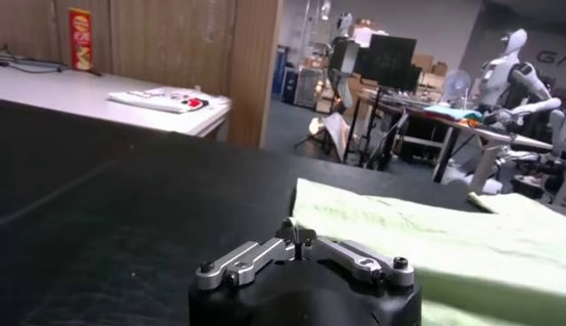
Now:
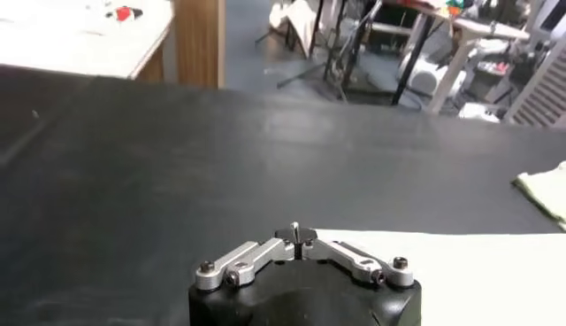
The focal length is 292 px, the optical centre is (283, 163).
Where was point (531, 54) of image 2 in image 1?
[557, 161]
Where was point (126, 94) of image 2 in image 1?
[190, 143]
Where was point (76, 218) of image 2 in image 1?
[148, 198]
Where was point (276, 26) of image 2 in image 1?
[314, 133]
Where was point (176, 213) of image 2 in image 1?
[215, 206]
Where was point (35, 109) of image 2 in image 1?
[131, 144]
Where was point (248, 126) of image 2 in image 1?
[276, 170]
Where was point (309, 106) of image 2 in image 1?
[328, 165]
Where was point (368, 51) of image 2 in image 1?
[400, 160]
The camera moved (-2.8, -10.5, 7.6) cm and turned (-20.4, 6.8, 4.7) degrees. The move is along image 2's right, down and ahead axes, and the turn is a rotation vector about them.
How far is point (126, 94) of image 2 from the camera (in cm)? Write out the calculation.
In image 1: (190, 143)
Lens distortion: small
Without the rotation = (190, 143) rotated by (20.4, -6.8, -4.7) degrees = (133, 38)
Shift in y = 38 - 94 = -56 px
Pixels from centre = 38 - 163 = -125 px
Depth = (focal length * move down - pixels from centre * move ahead) / shift = (292 * (-10.5) - (-125) * 7.6) / (-56) = (-3066 - (-950)) / (-56) = -2116 / (-56) = 37.8 cm
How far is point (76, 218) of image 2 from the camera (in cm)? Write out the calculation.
In image 1: (148, 198)
Lens distortion: small
Without the rotation = (148, 198) rotated by (20.4, -6.8, -4.7) degrees = (100, 105)
Shift in y = 105 - 218 = -113 px
Pixels from centre = 105 - 163 = -58 px
Depth = (focal length * move down - pixels from centre * move ahead) / shift = (292 * (-10.5) - (-58) * 7.6) / (-113) = (-3066 - (-440.8)) / (-113) = -2625.2 / (-113) = 23.2 cm
